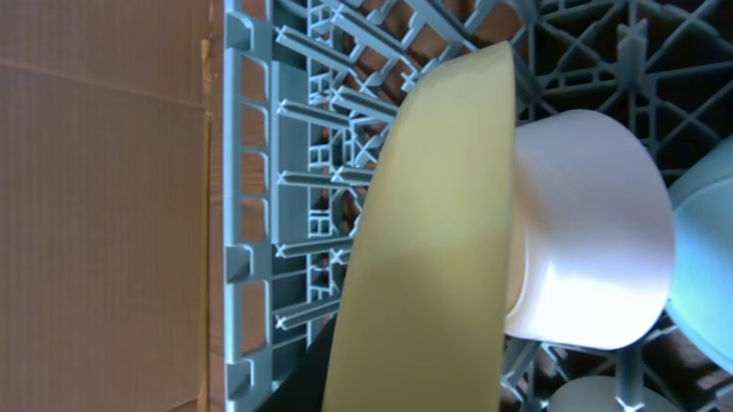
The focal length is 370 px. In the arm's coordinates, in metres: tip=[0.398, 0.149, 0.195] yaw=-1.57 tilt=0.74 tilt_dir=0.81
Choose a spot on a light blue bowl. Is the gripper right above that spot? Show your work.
Light blue bowl: pixel (701, 193)
Where the gripper would land: (520, 264)
Gap right in the image ~ 0.083 m
Gap up in the image ~ 0.041 m
Image right, in the arm's axes = (cos(yaw), sin(yaw)) = (cos(-1.57), sin(-1.57)) = (0.001, -1.000)
Image up, in the arm's axes = (-sin(yaw), cos(yaw)) = (1.000, 0.001)
Move = gap right * image right + gap up * image up = 0.083 * (0.001, -1.000) + 0.041 * (1.000, 0.001) = (0.041, -0.083) m
Target = tip + move = (0.398, 0.149) + (0.041, -0.083) = (0.439, 0.066) m
Length of the move = sqrt(0.041**2 + (-0.083)**2) = 0.093 m
Lined up (within 0.02 m)? 0.093 >= 0.02, so no
